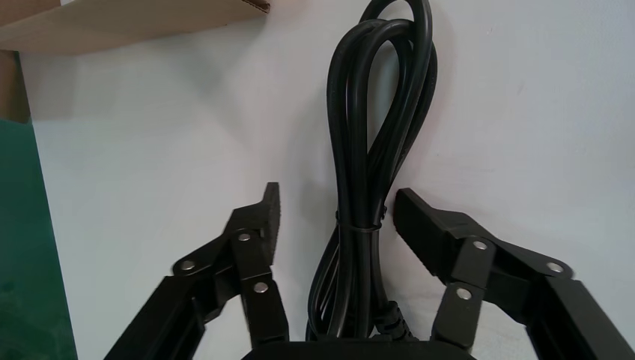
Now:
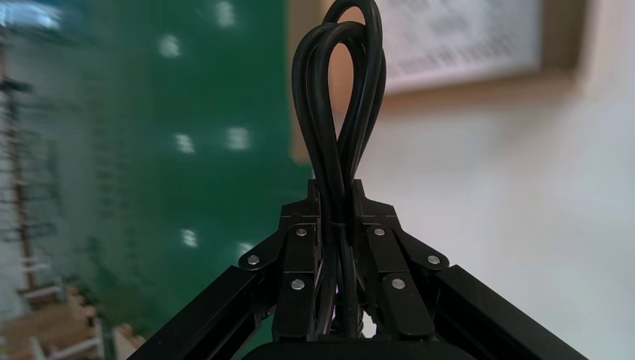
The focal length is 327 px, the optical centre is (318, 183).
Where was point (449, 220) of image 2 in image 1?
[160, 153]
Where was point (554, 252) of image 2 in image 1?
[257, 181]
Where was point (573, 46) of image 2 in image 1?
out of view
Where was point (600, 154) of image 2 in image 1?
[284, 47]
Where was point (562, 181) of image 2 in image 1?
[255, 88]
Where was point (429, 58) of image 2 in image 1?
out of view
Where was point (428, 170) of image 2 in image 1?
[131, 88]
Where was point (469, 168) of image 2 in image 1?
[168, 80]
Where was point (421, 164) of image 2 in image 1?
[123, 81]
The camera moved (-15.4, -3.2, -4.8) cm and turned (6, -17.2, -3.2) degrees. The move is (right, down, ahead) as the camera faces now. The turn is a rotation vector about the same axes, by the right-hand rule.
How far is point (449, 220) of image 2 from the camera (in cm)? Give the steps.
Match in image 1: (160, 153)
Lens distortion: small
Without the rotation = (160, 153) rotated by (-6, 17.2, 3.2) degrees = (270, 183)
Parallax in x = 270 − 449 = -179 px
Pixels from centre = 270 − 318 = -48 px
Depth = (focal length × move right − pixels from centre × move ahead) ÷ parallax = (327 × (-15.4) − (-48) × (-4.8)) ÷ (-179) = (-5035.8 − 230.4) ÷ (-179) = -5266.2 ÷ (-179) = 29.4 cm
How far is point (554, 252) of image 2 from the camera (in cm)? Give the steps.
Match in image 1: (257, 181)
Lens distortion: small
Without the rotation = (257, 181) rotated by (-6, 17.2, 3.2) degrees = (355, 215)
Parallax in x = 355 − 554 = -199 px
Pixels from centre = 355 − 318 = 37 px
Depth = (focal length × move right − pixels from centre × move ahead) ÷ parallax = (327 × (-15.4) − 37 × (-4.8)) ÷ (-199) = (-5035.8 − (-177.6)) ÷ (-199) = -4858.2 ÷ (-199) = 24.4 cm
